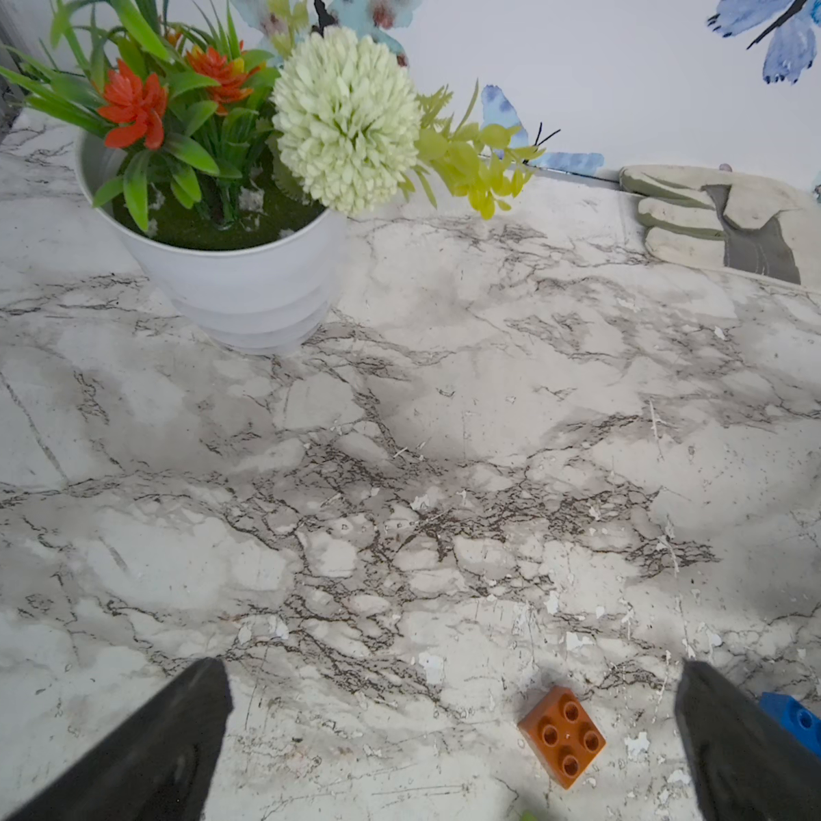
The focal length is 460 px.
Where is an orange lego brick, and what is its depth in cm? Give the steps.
Pixel: (568, 742)
Opposite edges: (538, 757), (588, 715)
Size in the image = sqrt((588 - 538)^2 + (757 - 715)^2) = 65 px
Physical size ≈ 3.3 cm
Distance = focal length * physical size / size in the image = 460 * 3.3 / 65 = 23.4 cm
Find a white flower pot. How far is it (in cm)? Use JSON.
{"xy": [258, 295], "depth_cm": 24.1}
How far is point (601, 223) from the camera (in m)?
0.421
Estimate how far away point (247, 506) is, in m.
0.279
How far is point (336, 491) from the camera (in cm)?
29.1
